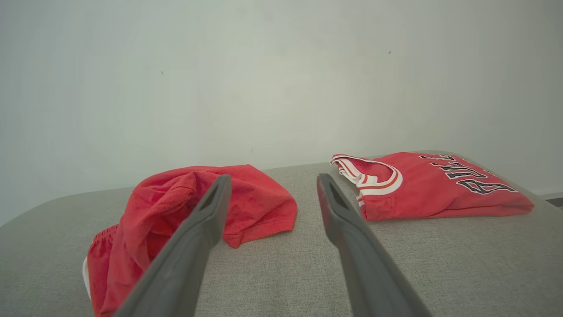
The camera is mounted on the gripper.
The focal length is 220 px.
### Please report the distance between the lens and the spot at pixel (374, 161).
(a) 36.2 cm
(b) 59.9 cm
(a)

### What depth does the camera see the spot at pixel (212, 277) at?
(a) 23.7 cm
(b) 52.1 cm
(a)

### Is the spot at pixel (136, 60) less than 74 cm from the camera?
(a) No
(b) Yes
(b)

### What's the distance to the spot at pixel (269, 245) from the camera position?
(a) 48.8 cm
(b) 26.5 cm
(b)

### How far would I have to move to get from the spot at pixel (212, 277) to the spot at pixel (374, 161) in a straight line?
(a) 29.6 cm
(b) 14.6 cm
(a)

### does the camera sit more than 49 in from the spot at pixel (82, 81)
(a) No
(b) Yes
(a)

